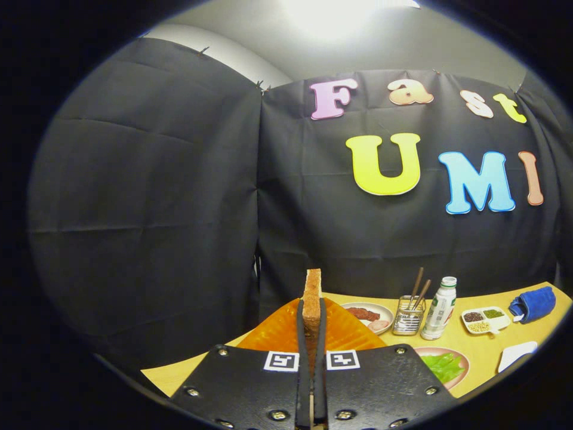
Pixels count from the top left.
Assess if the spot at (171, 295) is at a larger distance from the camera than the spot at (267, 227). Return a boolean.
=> False
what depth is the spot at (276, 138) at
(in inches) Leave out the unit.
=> 36.0
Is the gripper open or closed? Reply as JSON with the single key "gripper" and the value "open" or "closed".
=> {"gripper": "closed"}
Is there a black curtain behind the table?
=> Yes, there is.
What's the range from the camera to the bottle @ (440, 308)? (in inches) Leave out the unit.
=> 10.4
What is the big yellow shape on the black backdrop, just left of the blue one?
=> It is a cutout of the letter U.
